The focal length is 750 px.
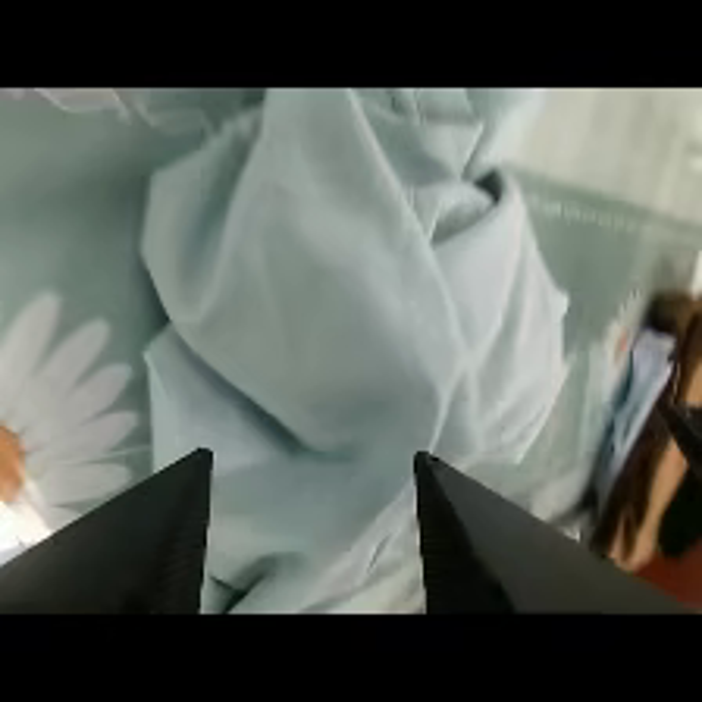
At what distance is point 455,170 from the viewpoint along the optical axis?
1.222 ft

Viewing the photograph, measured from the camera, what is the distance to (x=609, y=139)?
522 mm

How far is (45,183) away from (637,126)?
48.0cm

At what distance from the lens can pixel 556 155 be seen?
1.522 ft

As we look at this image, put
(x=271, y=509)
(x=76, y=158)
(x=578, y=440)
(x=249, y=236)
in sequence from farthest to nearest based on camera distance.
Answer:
(x=578, y=440), (x=271, y=509), (x=249, y=236), (x=76, y=158)

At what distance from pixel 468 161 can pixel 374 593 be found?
0.836 feet

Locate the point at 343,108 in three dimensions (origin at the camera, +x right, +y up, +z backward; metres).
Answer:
(0.006, 0.096, -0.284)

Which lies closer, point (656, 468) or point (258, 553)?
point (258, 553)

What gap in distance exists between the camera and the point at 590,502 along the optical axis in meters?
0.790

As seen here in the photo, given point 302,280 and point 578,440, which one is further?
point 578,440

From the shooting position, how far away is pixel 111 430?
253 millimetres

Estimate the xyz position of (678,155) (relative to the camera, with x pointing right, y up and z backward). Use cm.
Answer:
(30.5, 18.1, -65.4)

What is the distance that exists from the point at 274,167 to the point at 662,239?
1.792ft

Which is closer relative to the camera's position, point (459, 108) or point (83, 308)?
point (83, 308)

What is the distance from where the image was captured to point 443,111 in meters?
0.354

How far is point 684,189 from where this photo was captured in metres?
0.704

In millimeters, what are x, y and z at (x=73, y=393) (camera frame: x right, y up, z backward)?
(-80, -9, -237)

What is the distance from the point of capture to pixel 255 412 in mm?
303

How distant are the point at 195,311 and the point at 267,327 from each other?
0.104ft

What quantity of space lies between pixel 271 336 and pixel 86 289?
0.080 meters

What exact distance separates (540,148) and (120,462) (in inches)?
12.36

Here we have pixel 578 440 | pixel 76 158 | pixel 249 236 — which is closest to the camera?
pixel 76 158

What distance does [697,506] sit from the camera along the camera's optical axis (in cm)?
92.6
